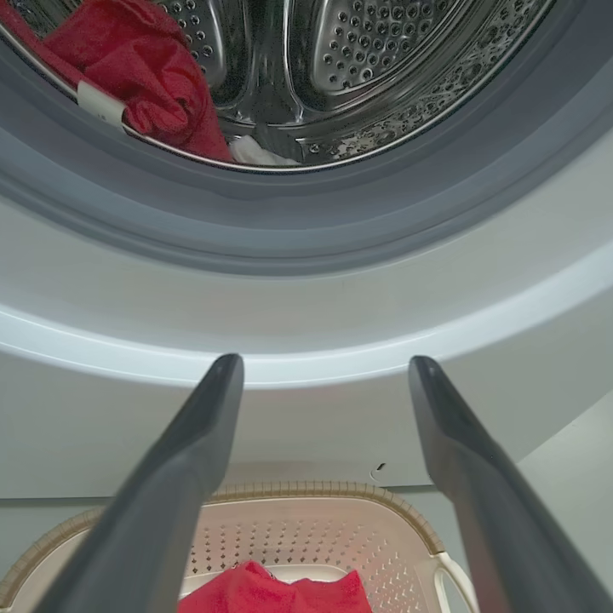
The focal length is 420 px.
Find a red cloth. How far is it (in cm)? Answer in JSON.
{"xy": [244, 590], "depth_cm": 32.0}
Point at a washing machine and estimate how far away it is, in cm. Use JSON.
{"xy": [589, 147], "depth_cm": 17.6}
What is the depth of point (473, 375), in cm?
26.9
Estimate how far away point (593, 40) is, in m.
0.153
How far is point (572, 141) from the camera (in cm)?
17.0
